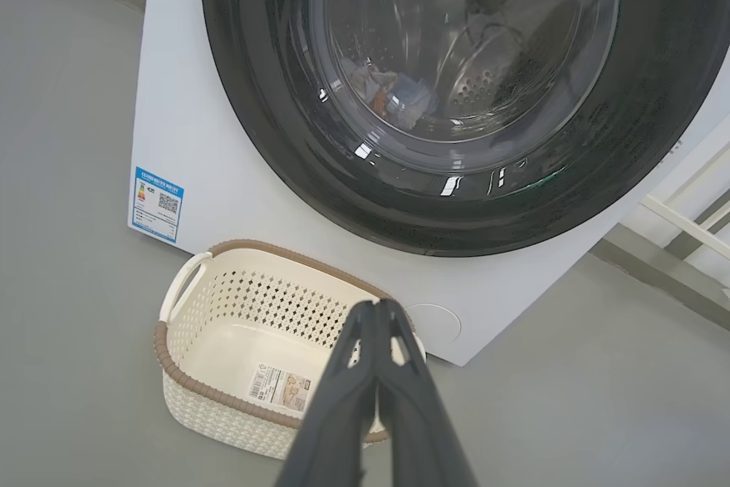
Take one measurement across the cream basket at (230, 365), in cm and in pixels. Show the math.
Real size ≈ 23.9 cm
Endpoints: (191, 428), (301, 255)
Apparent size = √((301 - 191)² + (428 - 255)²) = 205 px
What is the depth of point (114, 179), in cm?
66.9
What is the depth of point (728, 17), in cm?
31.5
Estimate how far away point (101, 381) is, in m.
0.460
